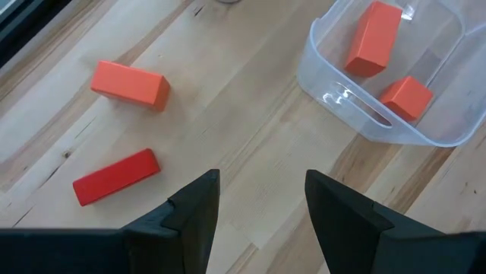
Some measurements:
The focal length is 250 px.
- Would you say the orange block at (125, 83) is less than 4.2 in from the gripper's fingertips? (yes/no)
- no
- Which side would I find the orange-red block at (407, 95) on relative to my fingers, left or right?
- right
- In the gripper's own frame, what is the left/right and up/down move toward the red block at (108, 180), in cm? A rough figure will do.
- 14 cm to the left, 6 cm down
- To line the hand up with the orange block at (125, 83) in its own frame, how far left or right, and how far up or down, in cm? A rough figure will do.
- 12 cm to the left, 3 cm up
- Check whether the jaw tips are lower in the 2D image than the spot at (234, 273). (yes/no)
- no
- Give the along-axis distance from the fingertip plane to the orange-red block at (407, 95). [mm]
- 128 mm
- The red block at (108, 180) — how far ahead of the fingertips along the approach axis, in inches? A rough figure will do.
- 4 in
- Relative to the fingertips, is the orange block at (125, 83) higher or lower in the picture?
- higher
